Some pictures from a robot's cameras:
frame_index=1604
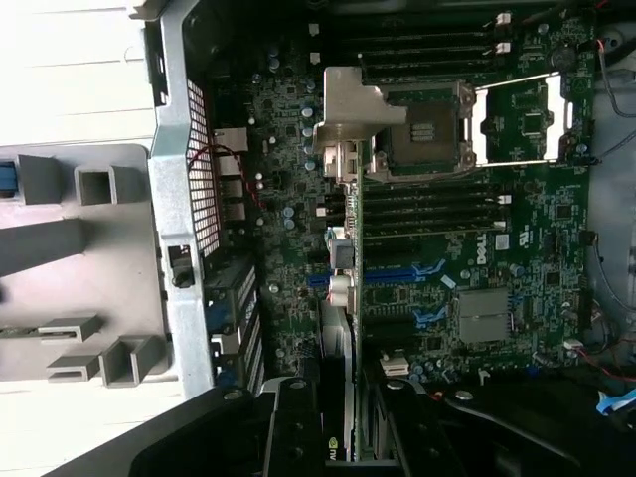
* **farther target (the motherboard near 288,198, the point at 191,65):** the motherboard near 288,198
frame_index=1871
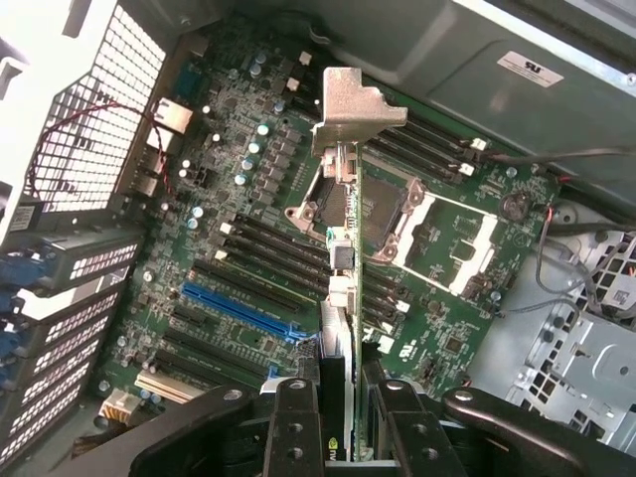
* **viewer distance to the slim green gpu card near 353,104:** 11.6 centimetres
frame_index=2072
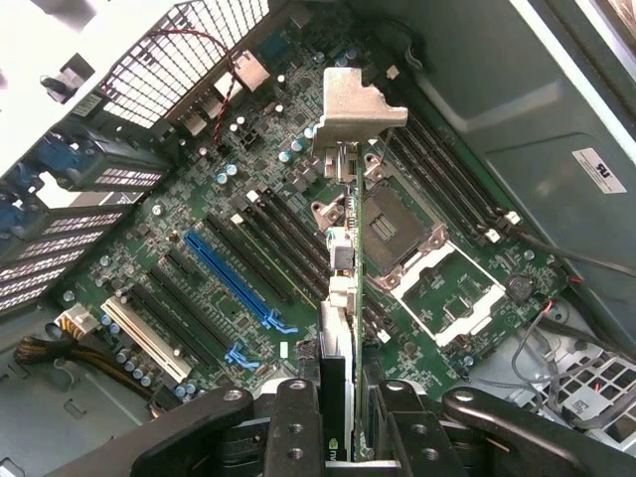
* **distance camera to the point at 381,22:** 27.5 centimetres
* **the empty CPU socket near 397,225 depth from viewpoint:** 30.9 centimetres
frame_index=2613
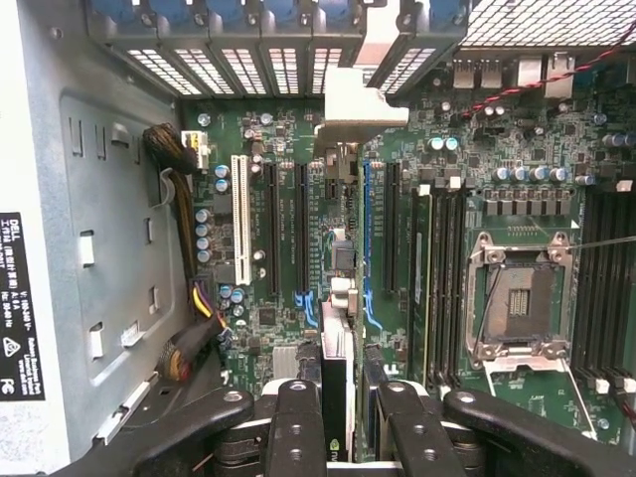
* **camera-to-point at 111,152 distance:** 17.2 centimetres
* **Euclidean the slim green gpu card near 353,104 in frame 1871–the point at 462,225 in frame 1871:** 22.6 centimetres
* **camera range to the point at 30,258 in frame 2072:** 22.7 centimetres
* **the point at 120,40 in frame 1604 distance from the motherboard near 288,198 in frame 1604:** 18.8 centimetres
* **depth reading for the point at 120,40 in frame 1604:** 31.5 centimetres
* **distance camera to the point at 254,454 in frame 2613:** 9.7 centimetres
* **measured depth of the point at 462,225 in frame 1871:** 31.4 centimetres
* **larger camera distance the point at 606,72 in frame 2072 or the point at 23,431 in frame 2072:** the point at 23,431 in frame 2072
